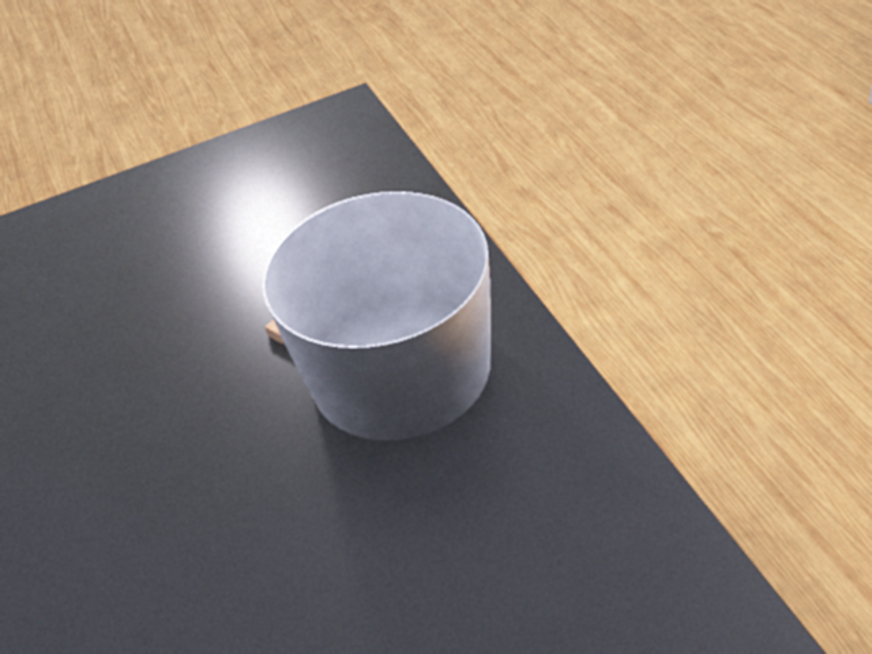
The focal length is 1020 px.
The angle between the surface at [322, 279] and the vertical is 5°.
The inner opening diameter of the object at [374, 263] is 18.4 centimeters.
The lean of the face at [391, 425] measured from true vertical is 6°.
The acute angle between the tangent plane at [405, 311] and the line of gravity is 90°.
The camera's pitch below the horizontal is 45°.
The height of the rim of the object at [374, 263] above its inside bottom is 12.2 centimeters.
